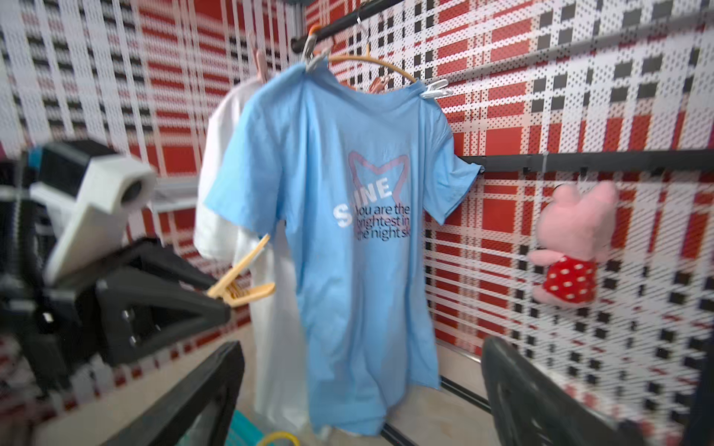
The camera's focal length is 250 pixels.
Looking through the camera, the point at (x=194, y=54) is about 25.4in away.
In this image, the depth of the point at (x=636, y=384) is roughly 18.6in.
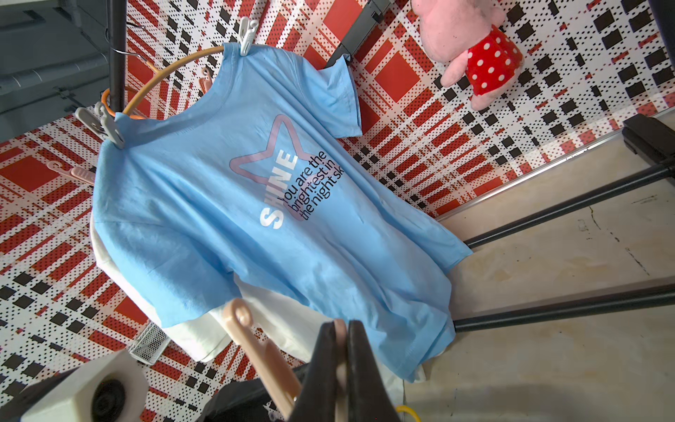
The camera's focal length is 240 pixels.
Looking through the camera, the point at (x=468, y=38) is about 13.6in away.
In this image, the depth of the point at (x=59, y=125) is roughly 25.2in.
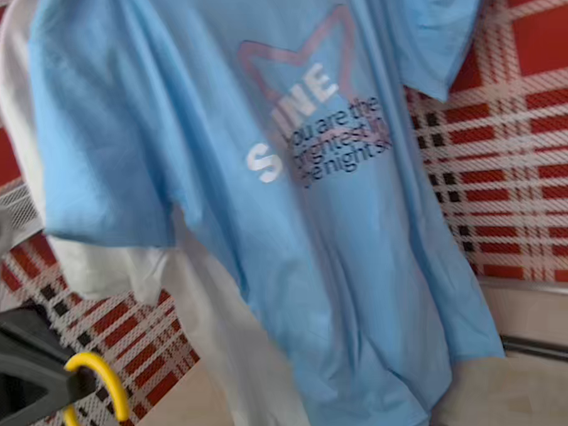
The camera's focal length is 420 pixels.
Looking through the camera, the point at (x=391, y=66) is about 19.2in away.
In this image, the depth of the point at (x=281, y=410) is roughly 22.1in.
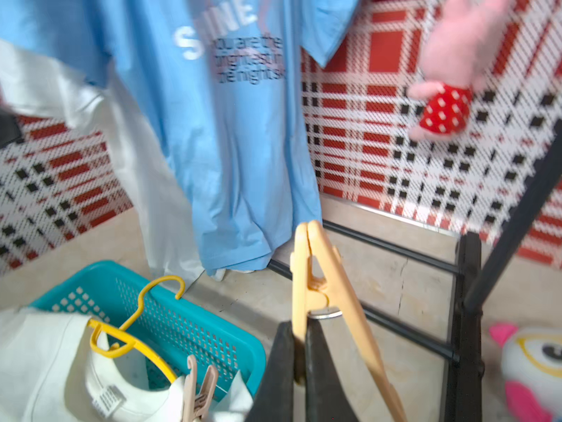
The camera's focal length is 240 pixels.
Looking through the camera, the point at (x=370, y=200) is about 26.5in away.
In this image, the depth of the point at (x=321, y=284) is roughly 3.6in.
